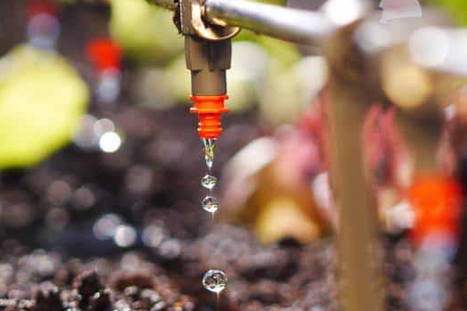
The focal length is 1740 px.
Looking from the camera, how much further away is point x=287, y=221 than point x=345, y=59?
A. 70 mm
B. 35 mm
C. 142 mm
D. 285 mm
C
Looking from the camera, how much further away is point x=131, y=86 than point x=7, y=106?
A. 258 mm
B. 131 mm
B
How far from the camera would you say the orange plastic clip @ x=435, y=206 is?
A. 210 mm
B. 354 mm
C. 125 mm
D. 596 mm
B
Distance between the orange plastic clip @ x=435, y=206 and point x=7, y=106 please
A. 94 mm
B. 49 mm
A
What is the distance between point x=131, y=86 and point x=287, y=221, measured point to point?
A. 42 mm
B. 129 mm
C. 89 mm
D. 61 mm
B
